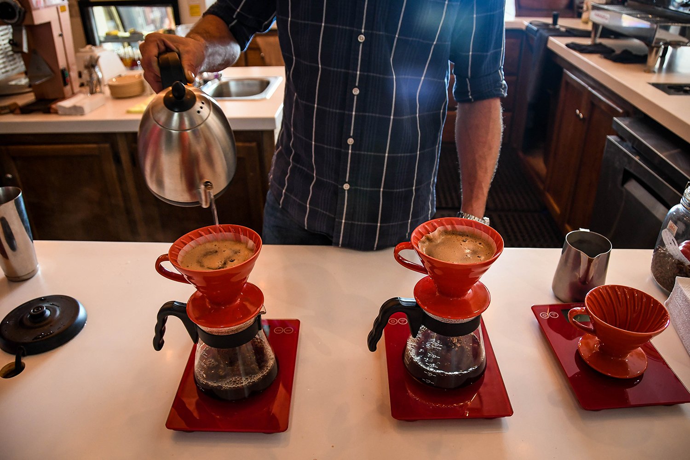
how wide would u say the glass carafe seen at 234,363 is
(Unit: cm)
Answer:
about 10.5 cm
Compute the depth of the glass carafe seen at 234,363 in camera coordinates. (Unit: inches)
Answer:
about 34.6 in
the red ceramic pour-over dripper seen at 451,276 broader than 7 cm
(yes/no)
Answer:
yes
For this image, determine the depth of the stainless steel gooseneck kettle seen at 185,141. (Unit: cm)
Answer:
about 92.8 cm
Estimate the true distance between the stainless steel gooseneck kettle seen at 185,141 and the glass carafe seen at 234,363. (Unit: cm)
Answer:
about 30.2 cm
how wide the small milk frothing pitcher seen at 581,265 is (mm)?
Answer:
about 74 mm
